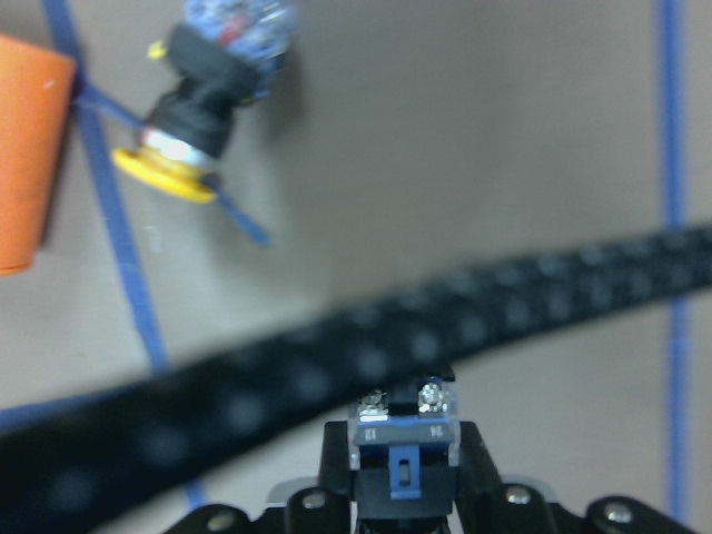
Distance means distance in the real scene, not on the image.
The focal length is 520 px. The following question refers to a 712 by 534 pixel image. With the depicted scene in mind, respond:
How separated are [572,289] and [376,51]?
11.8 cm

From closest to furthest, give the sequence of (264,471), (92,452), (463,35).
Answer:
(92,452) → (463,35) → (264,471)

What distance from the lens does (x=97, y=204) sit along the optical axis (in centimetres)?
21.2

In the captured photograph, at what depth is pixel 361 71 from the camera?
0.680 ft

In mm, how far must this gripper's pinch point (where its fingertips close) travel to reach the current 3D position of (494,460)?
117

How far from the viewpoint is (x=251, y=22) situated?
0.569ft

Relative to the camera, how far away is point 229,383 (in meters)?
0.14

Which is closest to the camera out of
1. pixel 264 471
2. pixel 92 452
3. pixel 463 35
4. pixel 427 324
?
pixel 92 452

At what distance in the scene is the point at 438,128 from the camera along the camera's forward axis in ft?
0.71

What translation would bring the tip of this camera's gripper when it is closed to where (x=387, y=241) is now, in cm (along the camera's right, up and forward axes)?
(0.0, 6.9, 6.5)

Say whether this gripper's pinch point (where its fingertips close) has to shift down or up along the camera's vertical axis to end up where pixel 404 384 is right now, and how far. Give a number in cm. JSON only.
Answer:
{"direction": "up", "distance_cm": 2.5}

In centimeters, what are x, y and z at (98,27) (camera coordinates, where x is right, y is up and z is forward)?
(-9.9, 9.2, 19.5)

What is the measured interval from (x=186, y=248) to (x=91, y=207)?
4.1 centimetres

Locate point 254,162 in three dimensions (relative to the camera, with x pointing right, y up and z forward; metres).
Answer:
(-0.043, 0.044, 0.212)

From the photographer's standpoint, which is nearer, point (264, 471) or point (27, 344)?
point (27, 344)

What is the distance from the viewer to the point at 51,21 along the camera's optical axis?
0.19 meters

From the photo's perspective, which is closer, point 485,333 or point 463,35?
point 485,333

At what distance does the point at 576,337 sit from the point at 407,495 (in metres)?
0.15

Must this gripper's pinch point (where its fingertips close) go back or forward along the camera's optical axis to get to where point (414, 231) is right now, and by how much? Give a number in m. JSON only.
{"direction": "forward", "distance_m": 0.065}

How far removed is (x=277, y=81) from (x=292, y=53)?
1.2cm

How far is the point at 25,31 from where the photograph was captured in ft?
0.64

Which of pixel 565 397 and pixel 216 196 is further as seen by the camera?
pixel 565 397

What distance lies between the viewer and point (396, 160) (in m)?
0.22

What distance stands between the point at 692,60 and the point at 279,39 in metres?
0.17

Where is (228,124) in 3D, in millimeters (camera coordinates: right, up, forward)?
(-47, 53, 187)

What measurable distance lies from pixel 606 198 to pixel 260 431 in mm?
180

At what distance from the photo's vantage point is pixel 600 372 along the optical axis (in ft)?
0.82
